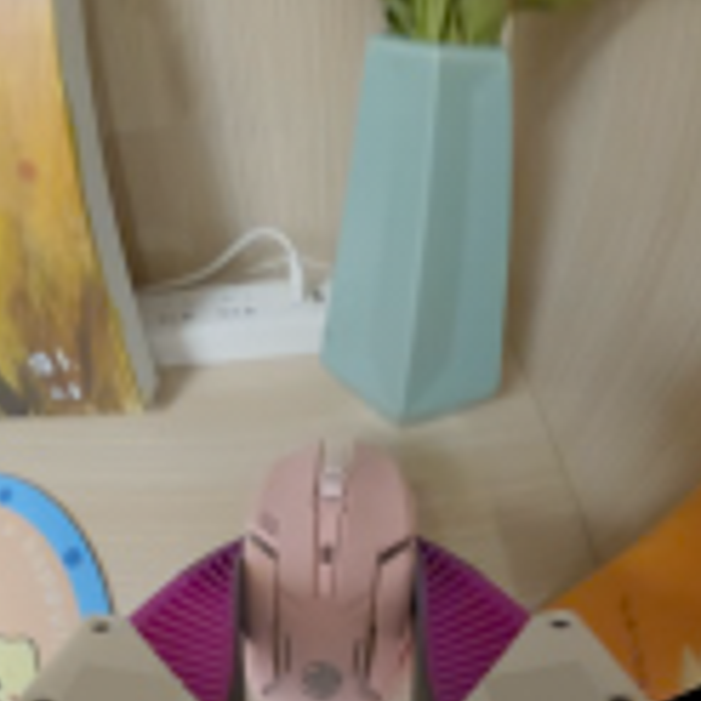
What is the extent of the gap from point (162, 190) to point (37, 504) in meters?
0.21

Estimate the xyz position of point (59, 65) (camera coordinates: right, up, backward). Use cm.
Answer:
(-12.5, 12.6, -16.4)

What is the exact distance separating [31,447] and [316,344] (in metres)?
0.20

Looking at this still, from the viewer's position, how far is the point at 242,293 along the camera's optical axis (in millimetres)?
316

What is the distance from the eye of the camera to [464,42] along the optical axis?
0.14 meters

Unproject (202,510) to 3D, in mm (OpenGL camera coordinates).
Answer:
(-76, -83, -243)

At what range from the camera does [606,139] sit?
0.19m

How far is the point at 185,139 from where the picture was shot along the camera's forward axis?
281 millimetres

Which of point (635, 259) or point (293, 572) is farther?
point (635, 259)

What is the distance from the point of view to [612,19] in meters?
0.15

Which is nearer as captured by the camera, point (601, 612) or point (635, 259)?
point (601, 612)

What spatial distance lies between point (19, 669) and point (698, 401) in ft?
1.06

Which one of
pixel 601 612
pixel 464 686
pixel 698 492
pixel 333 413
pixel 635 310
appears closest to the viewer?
pixel 464 686

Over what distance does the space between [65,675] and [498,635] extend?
94 mm

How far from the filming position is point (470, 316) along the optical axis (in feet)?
0.69

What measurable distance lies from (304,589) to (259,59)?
27.1 cm

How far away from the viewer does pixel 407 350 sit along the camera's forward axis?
0.21 metres

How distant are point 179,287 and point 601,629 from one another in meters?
0.31

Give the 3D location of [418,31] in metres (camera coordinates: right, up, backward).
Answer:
(0.025, 0.108, -0.143)

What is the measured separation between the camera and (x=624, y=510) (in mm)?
200

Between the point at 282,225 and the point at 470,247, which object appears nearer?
the point at 470,247

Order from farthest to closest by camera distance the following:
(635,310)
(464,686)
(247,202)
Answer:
1. (247,202)
2. (635,310)
3. (464,686)

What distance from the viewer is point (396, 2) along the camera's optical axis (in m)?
0.14
